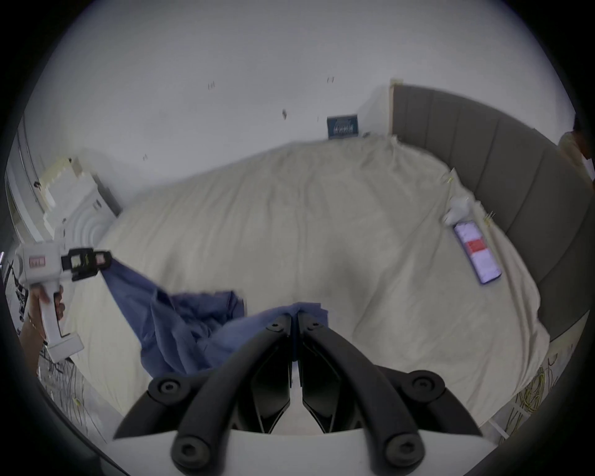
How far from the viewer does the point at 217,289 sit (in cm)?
34.5

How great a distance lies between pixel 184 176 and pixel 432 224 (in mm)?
1311

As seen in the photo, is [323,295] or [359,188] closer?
[323,295]

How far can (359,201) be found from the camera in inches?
17.18

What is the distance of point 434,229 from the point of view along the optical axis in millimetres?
328

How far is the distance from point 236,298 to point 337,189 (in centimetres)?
39.0

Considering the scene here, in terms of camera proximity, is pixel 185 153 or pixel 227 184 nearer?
pixel 227 184

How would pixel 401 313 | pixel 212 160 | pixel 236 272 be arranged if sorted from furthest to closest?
1. pixel 212 160
2. pixel 236 272
3. pixel 401 313

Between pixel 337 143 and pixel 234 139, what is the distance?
0.57 metres

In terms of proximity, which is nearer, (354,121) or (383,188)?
(383,188)

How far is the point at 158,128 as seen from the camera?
714 mm

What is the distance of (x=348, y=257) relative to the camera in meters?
0.34

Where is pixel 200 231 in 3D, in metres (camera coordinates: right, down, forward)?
(-0.300, -0.023, 0.492)

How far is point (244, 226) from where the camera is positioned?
0.46 metres

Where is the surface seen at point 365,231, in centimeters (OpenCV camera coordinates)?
(15.0, -1.4, 36.9)

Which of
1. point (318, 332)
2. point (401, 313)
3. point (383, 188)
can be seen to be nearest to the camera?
point (318, 332)

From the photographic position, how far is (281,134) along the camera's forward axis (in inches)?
34.10

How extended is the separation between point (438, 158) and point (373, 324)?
61.7cm

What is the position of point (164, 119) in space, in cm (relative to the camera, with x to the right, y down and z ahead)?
(-79.2, -70.6, 68.6)

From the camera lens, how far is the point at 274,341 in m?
0.07

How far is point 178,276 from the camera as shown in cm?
38.4

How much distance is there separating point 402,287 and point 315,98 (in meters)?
0.94

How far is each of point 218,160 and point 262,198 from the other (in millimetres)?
656
